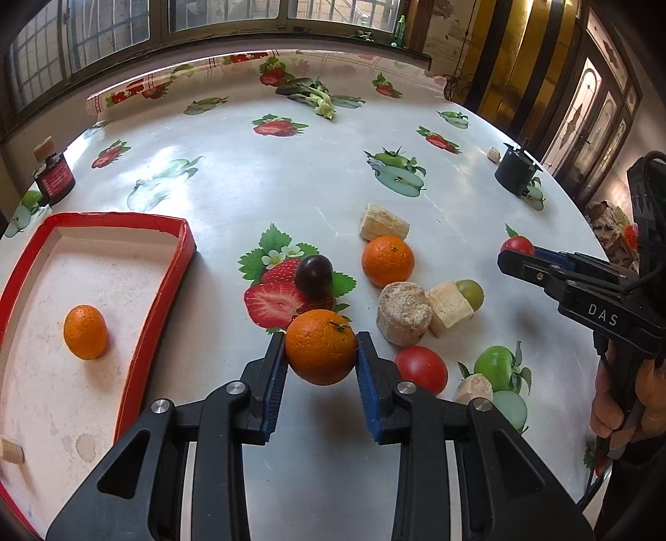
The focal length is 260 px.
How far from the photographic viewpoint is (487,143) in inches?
15.34

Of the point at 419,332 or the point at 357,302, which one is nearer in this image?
the point at 419,332

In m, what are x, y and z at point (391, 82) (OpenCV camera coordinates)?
(0.180, -0.479, 0.494)

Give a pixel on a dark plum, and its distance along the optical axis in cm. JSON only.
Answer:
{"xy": [314, 276], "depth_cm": 15.4}

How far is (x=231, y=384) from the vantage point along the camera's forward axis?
0.262 ft

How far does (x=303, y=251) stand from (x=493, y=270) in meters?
0.177

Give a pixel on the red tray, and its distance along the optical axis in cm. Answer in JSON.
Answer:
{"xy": [183, 250], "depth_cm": 14.6}

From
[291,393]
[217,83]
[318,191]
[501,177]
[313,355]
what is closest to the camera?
[313,355]

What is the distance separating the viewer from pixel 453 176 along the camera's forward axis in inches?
11.40

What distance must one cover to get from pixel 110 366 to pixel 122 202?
17.7 centimetres

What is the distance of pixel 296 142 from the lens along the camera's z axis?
0.284 metres

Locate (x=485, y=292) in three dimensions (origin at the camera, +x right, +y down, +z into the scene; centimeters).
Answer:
(14.2, 1.6, 18.7)

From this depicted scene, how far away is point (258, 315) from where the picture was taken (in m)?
0.156

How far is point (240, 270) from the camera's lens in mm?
173

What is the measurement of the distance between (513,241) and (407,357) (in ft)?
0.427

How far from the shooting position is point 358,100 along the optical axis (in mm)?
425

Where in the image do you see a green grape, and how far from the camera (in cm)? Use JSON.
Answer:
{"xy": [473, 293], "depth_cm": 15.9}

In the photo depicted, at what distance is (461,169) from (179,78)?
0.556m

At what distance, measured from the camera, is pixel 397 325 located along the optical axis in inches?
5.41

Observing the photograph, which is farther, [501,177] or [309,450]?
[501,177]

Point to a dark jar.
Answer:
(54, 179)
